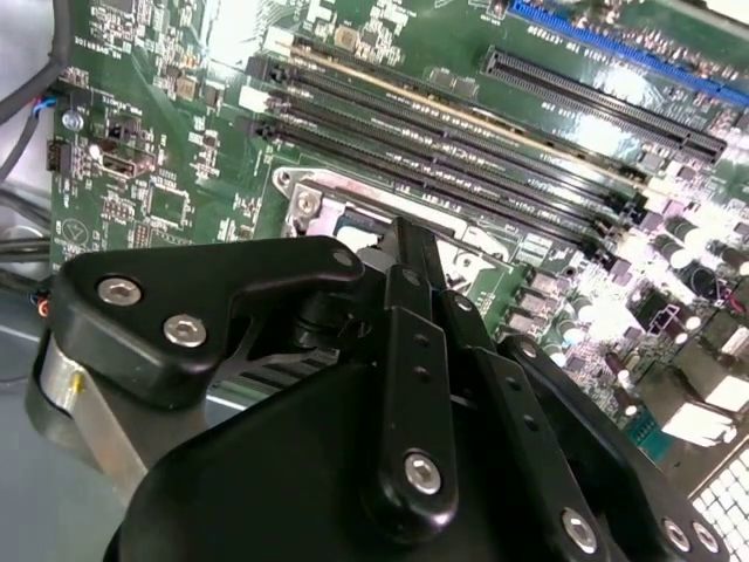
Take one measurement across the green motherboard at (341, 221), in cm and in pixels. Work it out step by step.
True size ~ 29.0 cm
Endpoints: (54, 221), (741, 221)
Size in pixels = 741 - 54 = 687 px
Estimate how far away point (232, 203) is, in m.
0.196
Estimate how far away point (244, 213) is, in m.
0.198
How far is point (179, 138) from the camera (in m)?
0.186
